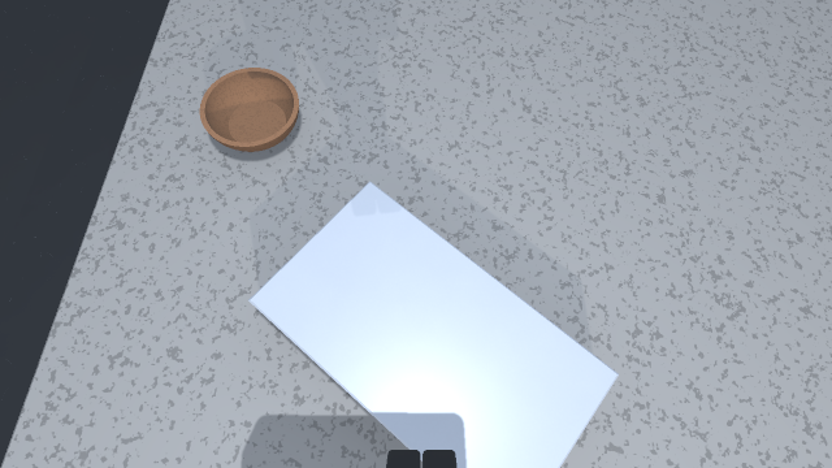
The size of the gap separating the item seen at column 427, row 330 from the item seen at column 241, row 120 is 5.4 cm.
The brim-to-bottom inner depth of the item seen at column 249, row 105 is 1.5 cm.
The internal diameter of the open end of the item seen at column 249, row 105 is 4.5 cm.
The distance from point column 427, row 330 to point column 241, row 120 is 15.7 cm.
